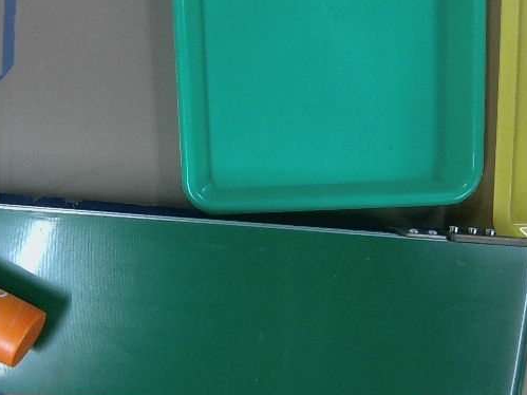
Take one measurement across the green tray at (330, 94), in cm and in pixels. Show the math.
Real size ≈ 24.9 cm
Opposite edges: (179, 97), (483, 97)
Size in pixels = 483 − 179 = 304 px
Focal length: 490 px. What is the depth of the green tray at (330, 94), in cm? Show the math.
Distance from the camera = focal length × real size / size in pixels = 490 × 24.9 / 304 = 40.1 cm
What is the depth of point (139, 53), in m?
0.424
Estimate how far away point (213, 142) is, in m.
0.429
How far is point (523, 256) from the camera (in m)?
0.376
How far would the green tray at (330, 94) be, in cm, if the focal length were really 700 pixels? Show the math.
Distance from the camera = focal length × real size / size in pixels = 700 × 24.9 / 304 = 57.3 cm
